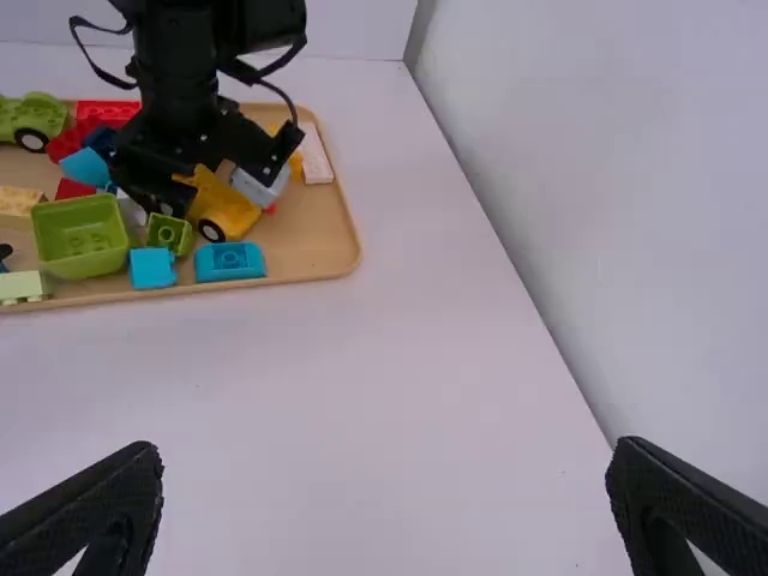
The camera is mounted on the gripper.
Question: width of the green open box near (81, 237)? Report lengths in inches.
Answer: 2.8 in

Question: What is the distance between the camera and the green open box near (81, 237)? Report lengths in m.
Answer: 0.407 m

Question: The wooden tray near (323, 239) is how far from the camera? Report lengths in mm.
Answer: 496 mm

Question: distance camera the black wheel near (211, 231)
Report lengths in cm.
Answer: 44.8 cm

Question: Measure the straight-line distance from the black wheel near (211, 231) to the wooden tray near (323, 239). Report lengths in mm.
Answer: 111 mm

